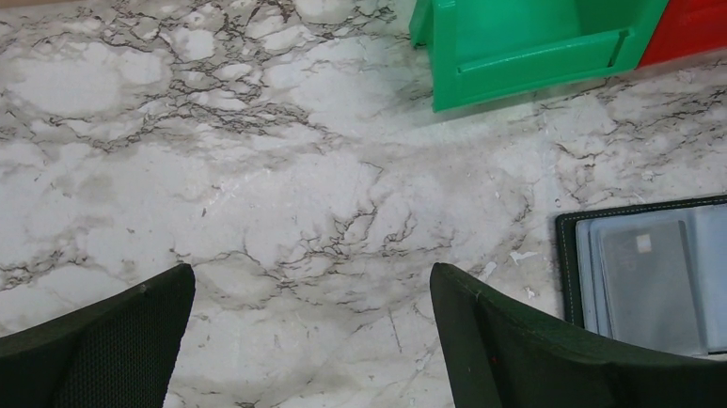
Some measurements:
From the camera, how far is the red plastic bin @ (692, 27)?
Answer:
Roughly 22.2 cm from the viewpoint.
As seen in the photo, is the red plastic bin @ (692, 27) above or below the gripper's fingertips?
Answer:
The red plastic bin @ (692, 27) appears above the gripper's fingertips in the photo.
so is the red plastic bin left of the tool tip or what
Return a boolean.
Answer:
false
